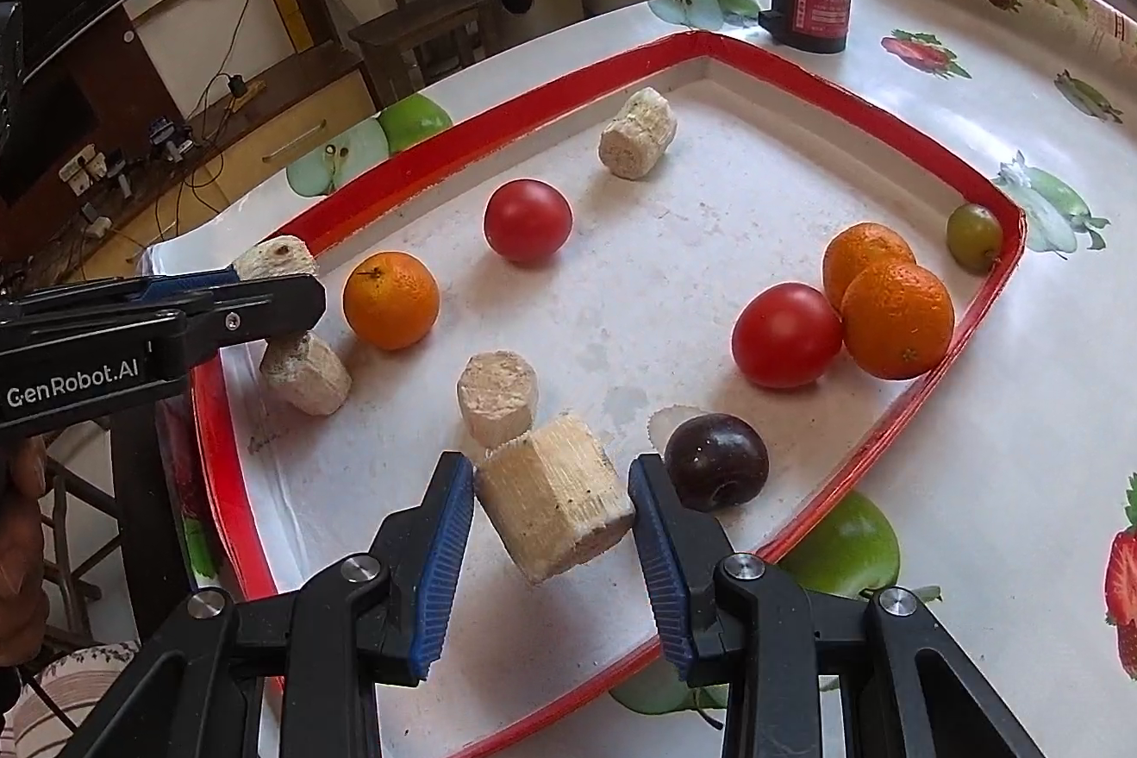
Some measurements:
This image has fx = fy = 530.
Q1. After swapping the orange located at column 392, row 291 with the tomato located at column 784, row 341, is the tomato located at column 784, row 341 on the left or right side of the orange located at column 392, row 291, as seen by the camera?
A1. left

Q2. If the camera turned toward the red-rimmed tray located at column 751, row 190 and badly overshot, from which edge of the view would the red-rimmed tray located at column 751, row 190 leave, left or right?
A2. left

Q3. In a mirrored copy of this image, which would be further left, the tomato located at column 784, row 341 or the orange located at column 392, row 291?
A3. the tomato

